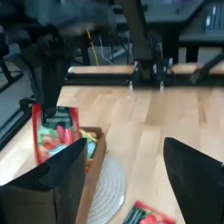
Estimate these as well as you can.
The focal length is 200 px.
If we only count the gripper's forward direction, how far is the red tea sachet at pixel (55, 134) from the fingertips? 0.110 m.
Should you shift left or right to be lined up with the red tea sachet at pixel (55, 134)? Left.
